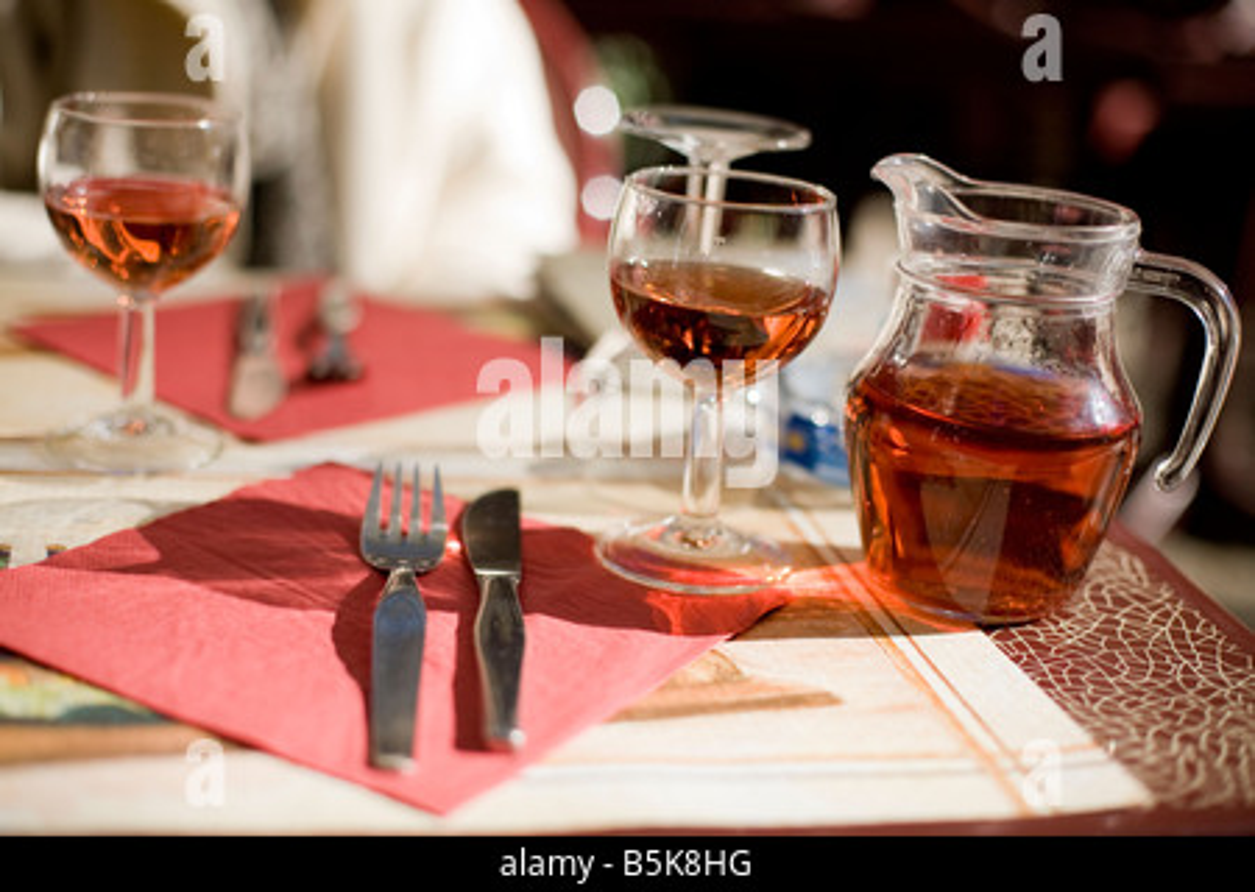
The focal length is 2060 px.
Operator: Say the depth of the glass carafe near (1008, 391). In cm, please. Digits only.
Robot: 62.2
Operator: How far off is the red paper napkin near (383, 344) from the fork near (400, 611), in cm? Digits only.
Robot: 31.3
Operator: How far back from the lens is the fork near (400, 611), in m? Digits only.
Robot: 0.580
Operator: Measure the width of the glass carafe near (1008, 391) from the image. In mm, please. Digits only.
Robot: 131
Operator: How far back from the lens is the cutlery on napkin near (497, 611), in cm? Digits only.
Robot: 59.1
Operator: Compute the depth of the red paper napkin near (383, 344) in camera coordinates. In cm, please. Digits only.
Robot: 87.7
